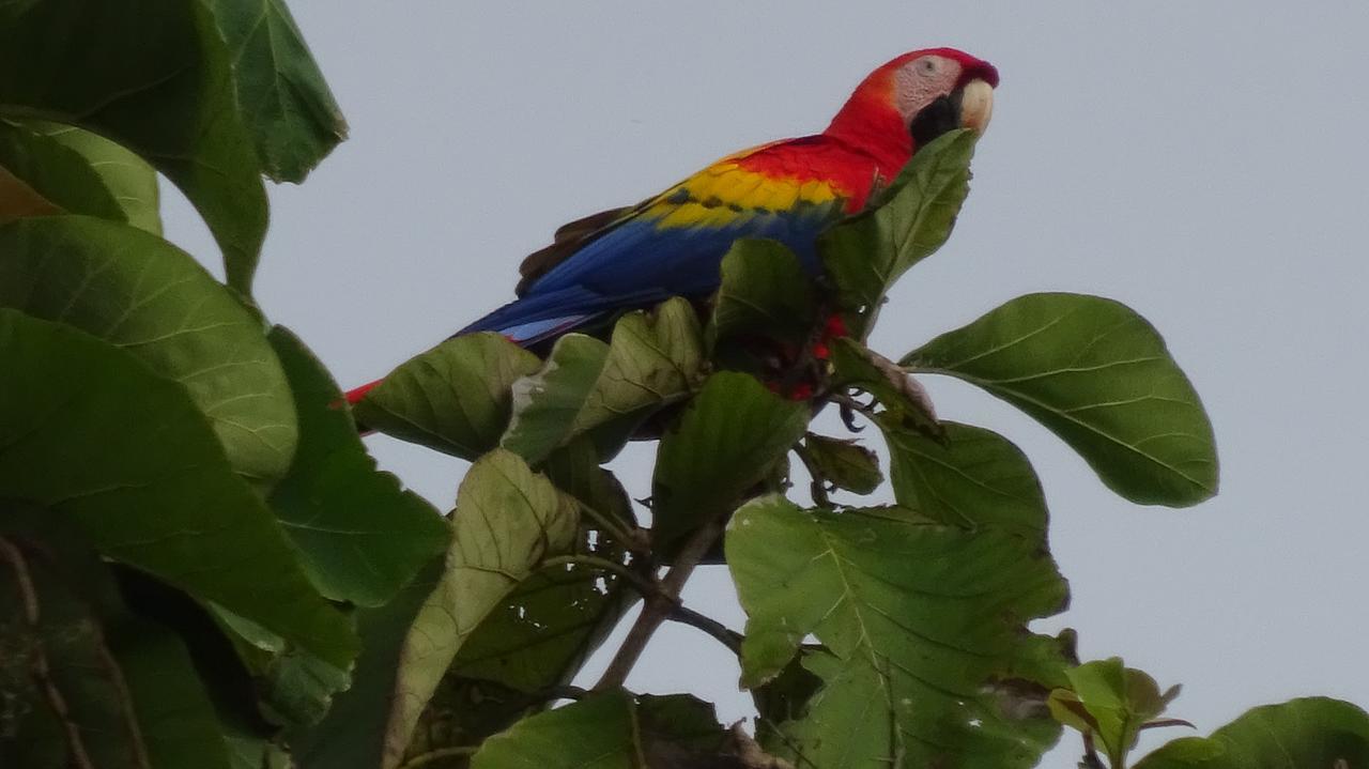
camera to the scarlet macaw distance pls
Use m. Round it. 2.1 m.
